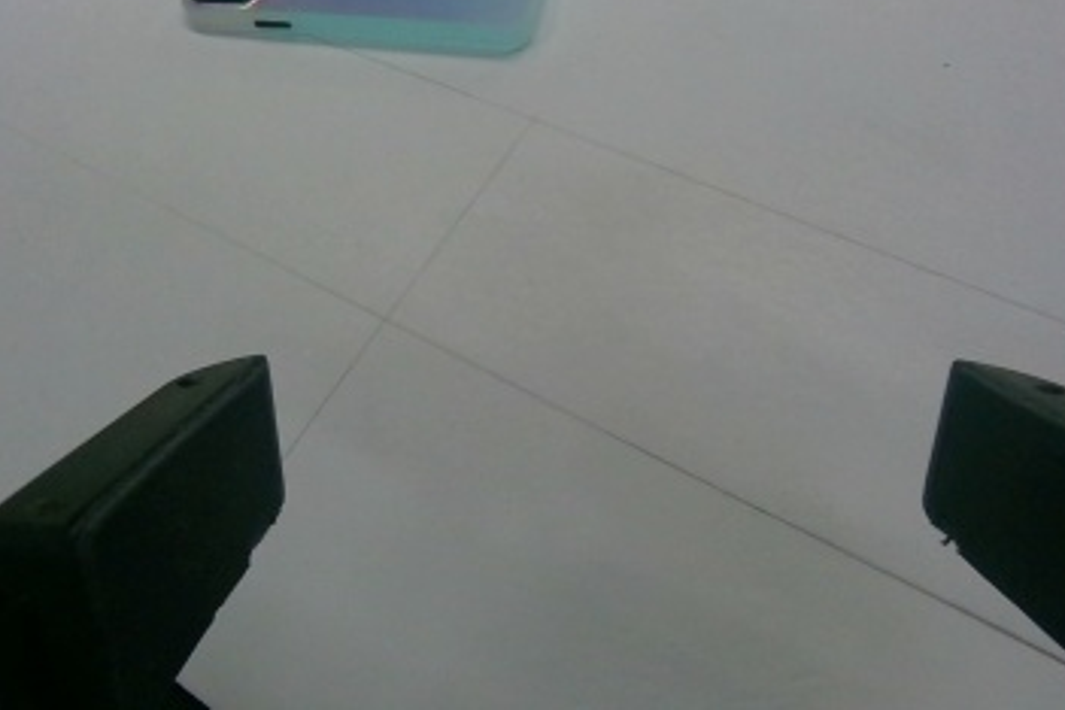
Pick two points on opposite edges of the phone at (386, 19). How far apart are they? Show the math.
Actual span: about 14.3 cm
Edge pixels: (189, 19), (538, 19)
Span in the image = 538 - 189 = 349 px
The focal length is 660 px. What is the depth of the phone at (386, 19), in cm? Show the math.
Depth = focal length * actual span / span in the image = 660 * 14.3 / 349 = 27.0 cm
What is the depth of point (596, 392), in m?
0.191
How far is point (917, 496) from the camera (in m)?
0.172
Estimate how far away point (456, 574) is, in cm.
17.2
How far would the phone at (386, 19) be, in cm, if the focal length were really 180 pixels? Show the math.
Depth = focal length * actual span / span in the image = 180 * 14.3 / 349 = 7.4 cm
